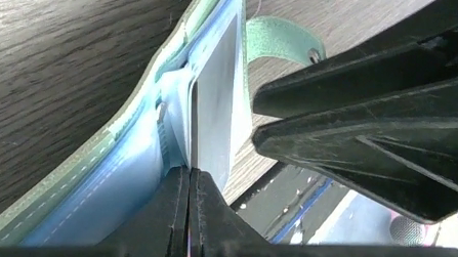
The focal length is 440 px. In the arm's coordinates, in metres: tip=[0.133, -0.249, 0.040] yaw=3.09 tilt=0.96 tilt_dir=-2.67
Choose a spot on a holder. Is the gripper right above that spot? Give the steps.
Holder: pixel (98, 152)
Spot straight below the gripper: (125, 149)
Error right in the picture ≈ -0.038 m
Error up in the picture ≈ 0.028 m
Picture right, in the arm's axes = (cos(yaw), sin(yaw)) = (cos(3.09), sin(3.09)) = (-0.999, 0.052)
Picture up, in the arm's axes = (-sin(yaw), cos(yaw)) = (-0.052, -0.999)
Move = error right × picture right + error up × picture up = -0.038 × (-0.999, 0.052) + 0.028 × (-0.052, -0.999) = (0.037, -0.030) m
Goal = tip + move = (0.133, -0.249) + (0.037, -0.030) = (0.170, -0.279) m
Length of the move = √(0.037² + (-0.030)²) = 0.048 m
Lined up (within 0.02 m)? 0.048 ≥ 0.02, so no
